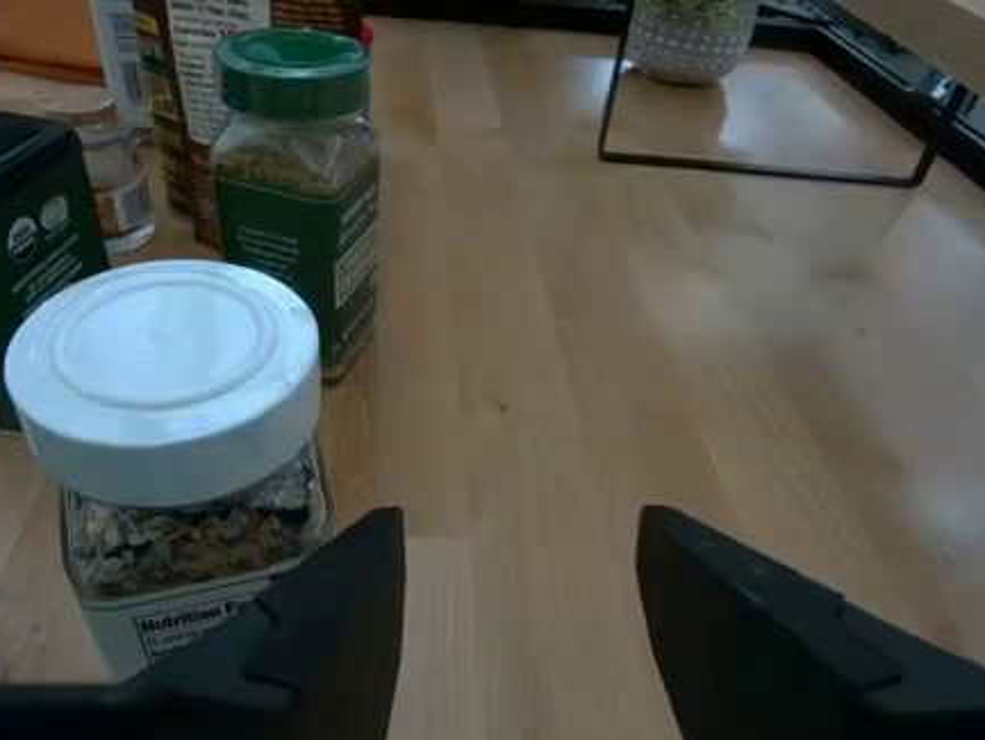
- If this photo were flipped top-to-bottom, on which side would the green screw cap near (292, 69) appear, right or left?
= left
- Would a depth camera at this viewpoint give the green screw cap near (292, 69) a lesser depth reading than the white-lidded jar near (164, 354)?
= no
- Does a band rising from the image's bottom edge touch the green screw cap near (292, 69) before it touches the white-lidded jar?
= no
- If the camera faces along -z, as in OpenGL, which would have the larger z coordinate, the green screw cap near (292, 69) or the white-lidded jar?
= the white-lidded jar
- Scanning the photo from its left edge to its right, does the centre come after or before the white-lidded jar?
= after
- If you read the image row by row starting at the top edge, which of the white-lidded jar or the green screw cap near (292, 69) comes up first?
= the green screw cap
